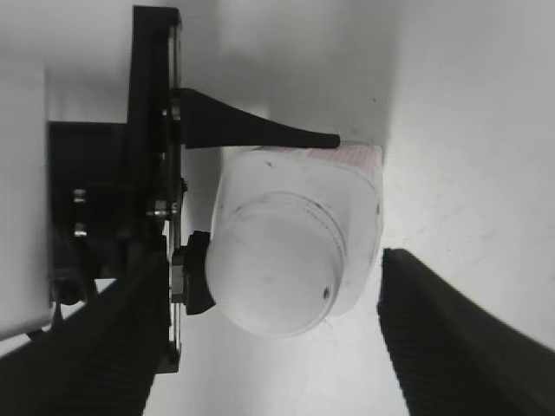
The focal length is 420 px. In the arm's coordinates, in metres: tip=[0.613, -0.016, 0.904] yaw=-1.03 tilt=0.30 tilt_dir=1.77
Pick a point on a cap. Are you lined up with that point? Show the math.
Cap: pixel (277, 264)
Spot straight below the gripper: (275, 281)
Gap right in the image ≈ 0.002 m
Gap up in the image ≈ 0.008 m
Image right, in the arm's axes = (cos(yaw), sin(yaw)) = (cos(-1.03), sin(-1.03)) = (0.515, -0.857)
Image up, in the arm's axes = (-sin(yaw), cos(yaw)) = (0.857, 0.515)
Move = gap right × image right + gap up × image up = 0.002 × (0.515, -0.857) + 0.008 × (0.857, 0.515) = (0.008, 0.002) m
New position = tip + move = (0.613, -0.016) + (0.008, 0.002) = (0.621, -0.014) m
Length of the move = √(0.008² + 0.002²) = 0.008 m
Lined up (within 0.02 m)? 0.008 < 0.02, so yes
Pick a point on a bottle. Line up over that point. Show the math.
Bottle: pixel (355, 185)
Spot straight below the gripper: (275, 281)
Gap right in the image ≈ 0.019 m
Gap up in the image ≈ 0.022 m
Image right, in the arm's axes = (cos(yaw), sin(yaw)) = (cos(-1.03), sin(-1.03)) = (0.515, -0.857)
Image up, in the arm's axes = (-sin(yaw), cos(yaw)) = (0.857, 0.515)
Move = gap right × image right + gap up × image up = 0.019 × (0.515, -0.857) + 0.022 × (0.857, 0.515) = (0.029, -0.005) m
New position = tip + move = (0.613, -0.016) + (0.029, -0.005) = (0.642, -0.021) m
Length of the move = √(0.029² + (-0.005)²) = 0.029 m
Lined up already (within 0.02 m)? 0.029 ≥ 0.02, so no
